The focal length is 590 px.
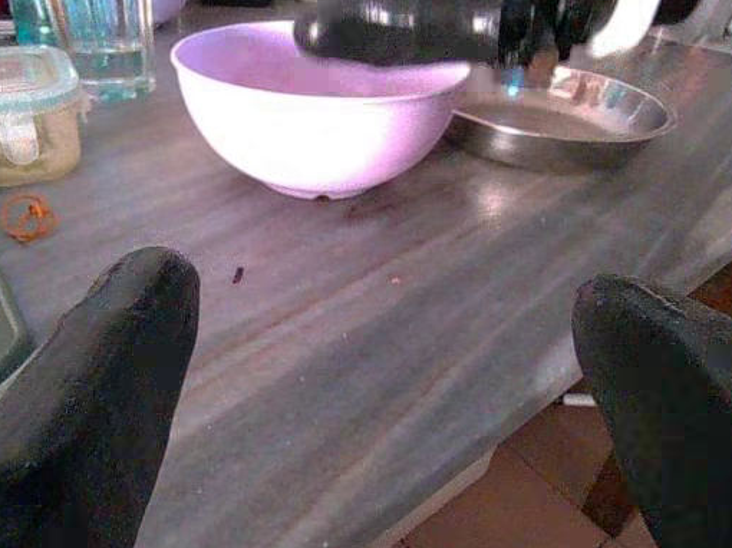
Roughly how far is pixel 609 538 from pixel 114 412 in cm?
107.4

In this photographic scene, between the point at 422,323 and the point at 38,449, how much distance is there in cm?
17.8

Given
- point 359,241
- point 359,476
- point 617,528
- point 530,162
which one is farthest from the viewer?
point 617,528

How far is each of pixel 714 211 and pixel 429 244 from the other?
16.9 centimetres

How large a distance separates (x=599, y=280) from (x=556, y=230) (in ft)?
0.665

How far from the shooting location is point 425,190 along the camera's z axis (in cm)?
31.6

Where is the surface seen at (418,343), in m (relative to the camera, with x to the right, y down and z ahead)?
(0.019, 0.025, 0.216)

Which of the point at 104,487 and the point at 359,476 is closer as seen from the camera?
the point at 104,487

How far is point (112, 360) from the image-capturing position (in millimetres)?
66

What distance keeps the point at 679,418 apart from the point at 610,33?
0.458 ft

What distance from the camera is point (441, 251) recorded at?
26.8 cm

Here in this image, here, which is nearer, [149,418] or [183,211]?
[149,418]

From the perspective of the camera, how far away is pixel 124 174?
30.7 cm

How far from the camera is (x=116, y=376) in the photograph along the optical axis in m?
0.066

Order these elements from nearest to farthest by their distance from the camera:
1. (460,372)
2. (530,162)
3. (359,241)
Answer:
(460,372) < (359,241) < (530,162)

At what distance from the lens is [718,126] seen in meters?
0.435

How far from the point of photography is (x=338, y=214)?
0.288 m

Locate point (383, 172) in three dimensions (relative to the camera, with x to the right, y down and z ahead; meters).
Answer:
(0.008, -0.046, 0.268)

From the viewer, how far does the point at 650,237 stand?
293 mm

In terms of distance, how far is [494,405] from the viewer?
196 millimetres

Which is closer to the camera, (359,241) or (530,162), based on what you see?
(359,241)

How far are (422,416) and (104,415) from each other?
5.43 inches

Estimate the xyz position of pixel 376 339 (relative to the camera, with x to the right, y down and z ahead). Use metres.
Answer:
(0.004, 0.024, 0.217)
